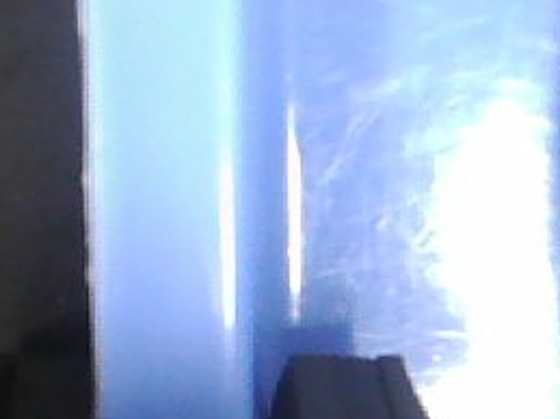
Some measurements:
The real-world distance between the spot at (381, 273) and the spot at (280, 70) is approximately 0.029 metres.
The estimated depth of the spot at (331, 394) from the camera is 0.102 metres.
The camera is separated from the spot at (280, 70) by 0.126 metres.
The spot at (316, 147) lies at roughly 0.132 metres from the camera.
